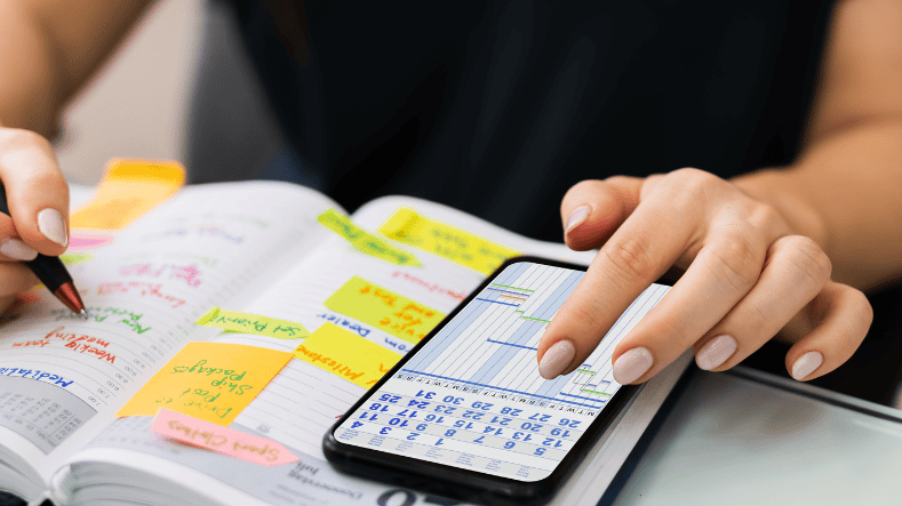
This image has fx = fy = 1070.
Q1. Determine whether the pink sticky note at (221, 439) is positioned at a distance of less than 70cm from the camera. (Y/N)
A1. Y

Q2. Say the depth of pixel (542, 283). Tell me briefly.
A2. The photo places pixel (542, 283) at a depth of 45.0cm.

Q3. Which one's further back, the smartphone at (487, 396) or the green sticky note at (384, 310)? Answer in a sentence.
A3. Comparing how far the smartphone at (487, 396) and the green sticky note at (384, 310) are from the camera, the farther is the green sticky note.

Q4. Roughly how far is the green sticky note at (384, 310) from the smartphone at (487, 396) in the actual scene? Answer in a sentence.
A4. Going straight from the green sticky note at (384, 310) to the smartphone at (487, 396) covers 8.2cm.

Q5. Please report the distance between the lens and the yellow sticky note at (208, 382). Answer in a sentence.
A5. The photo places the yellow sticky note at (208, 382) at a depth of 39.1cm.

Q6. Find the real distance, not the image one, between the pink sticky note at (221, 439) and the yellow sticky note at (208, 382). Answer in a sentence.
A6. Between the pink sticky note at (221, 439) and the yellow sticky note at (208, 382), the distance is 4.0cm.

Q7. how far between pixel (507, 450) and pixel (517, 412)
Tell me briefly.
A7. The Euclidean distance from pixel (507, 450) to pixel (517, 412) measures 2.4cm.

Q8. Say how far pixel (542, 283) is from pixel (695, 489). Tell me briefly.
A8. distance from pixel (542, 283) to pixel (695, 489) is roughly 11.2cm

